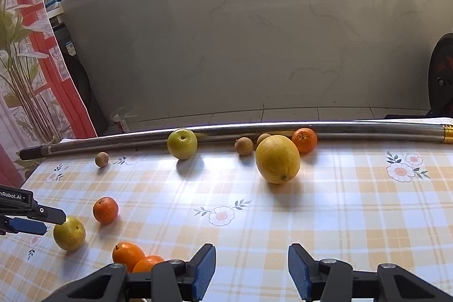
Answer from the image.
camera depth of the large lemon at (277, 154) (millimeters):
311
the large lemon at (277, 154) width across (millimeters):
53
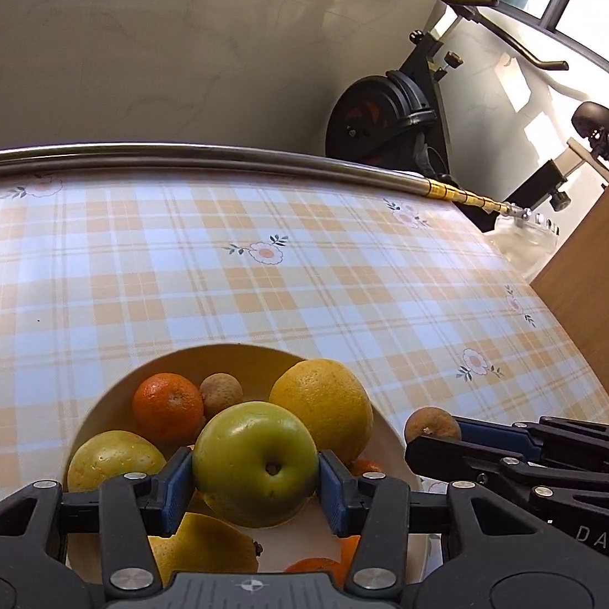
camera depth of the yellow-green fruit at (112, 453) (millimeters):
167
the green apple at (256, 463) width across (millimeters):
42
